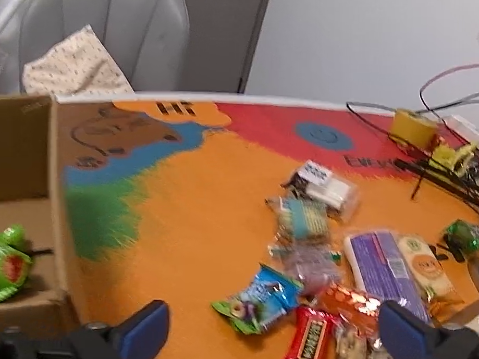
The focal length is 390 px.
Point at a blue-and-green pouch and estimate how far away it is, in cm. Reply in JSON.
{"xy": [261, 298], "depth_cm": 25.6}
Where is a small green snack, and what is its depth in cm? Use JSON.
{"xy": [462, 235], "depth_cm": 40.4}
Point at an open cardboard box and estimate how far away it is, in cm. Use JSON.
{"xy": [56, 198], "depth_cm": 17.0}
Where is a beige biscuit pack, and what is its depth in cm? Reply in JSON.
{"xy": [428, 272], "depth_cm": 33.3}
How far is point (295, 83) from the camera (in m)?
1.703
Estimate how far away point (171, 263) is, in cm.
29.4
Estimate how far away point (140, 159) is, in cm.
40.0
